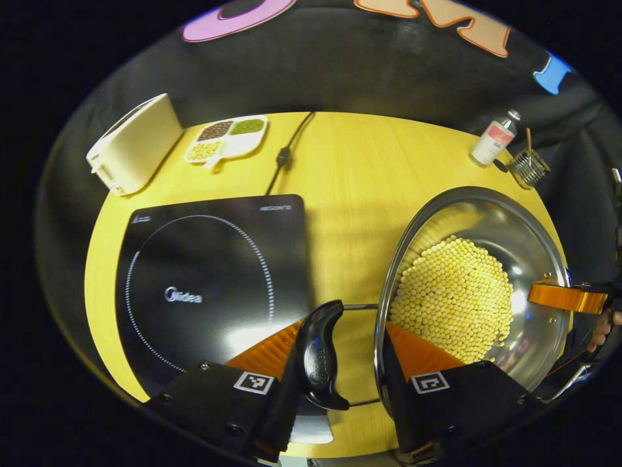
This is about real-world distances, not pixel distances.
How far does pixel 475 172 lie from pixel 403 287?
0.319 metres

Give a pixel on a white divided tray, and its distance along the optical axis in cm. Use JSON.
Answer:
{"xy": [227, 137], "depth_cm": 30.4}

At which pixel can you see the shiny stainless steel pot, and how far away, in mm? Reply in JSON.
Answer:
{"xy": [499, 227], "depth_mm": 151}

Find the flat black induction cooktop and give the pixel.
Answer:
(214, 272)

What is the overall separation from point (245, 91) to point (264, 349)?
17.89 inches

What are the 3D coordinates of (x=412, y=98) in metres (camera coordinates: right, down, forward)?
(0.191, -0.318, 0.300)

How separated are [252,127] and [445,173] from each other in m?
0.347

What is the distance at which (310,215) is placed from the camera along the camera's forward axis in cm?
23.5

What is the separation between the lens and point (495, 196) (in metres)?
0.132

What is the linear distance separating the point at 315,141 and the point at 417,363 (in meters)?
0.331

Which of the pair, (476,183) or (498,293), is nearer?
(498,293)

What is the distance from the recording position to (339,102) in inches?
13.36

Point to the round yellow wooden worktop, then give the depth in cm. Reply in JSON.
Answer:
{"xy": [356, 168], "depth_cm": 27.2}

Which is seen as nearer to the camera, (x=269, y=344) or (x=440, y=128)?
(x=269, y=344)

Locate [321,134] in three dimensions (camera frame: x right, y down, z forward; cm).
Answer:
(1.2, -18.6, 30.9)

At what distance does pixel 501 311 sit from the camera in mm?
134

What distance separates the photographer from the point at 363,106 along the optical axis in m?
0.344

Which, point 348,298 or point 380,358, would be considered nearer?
point 380,358

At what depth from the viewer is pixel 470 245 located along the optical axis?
0.564 ft

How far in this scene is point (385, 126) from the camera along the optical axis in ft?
1.079

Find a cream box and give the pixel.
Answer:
[133,145]

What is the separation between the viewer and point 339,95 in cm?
32.3
